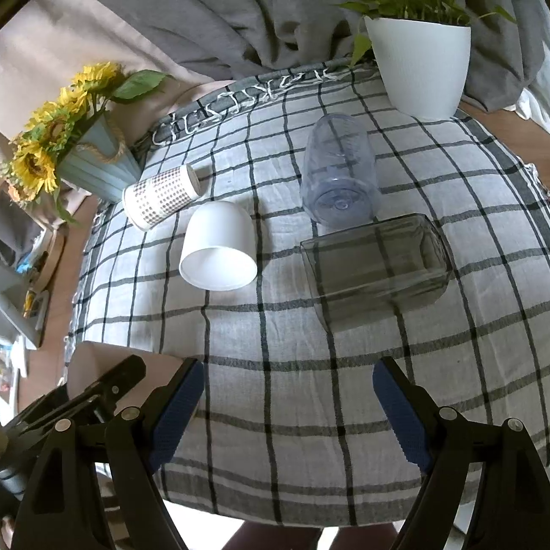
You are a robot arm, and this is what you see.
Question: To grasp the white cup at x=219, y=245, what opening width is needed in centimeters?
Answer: about 6.0cm

